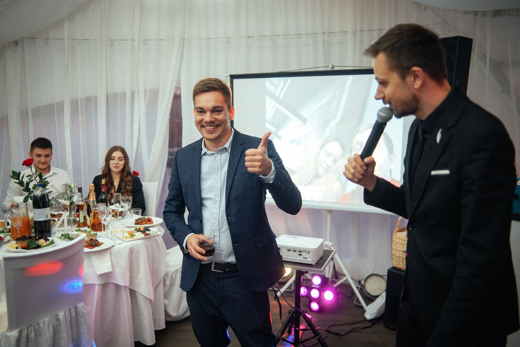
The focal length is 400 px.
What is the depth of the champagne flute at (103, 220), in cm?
264.9
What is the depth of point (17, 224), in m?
2.385
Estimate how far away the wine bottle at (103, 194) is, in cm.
304.1
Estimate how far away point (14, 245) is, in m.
2.403
